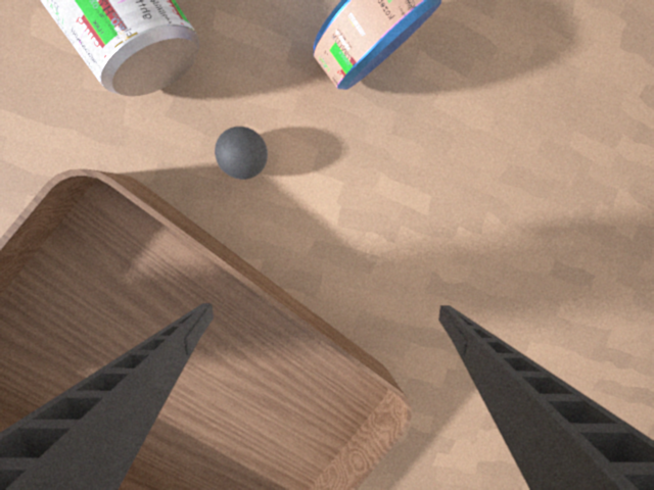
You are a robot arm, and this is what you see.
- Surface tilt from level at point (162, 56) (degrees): 90°
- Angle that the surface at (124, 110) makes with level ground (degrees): 0°
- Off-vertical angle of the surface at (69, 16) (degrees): 49°
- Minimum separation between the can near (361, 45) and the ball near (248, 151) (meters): 0.06 m
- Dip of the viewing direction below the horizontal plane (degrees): 76°
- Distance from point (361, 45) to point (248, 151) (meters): 0.10 m
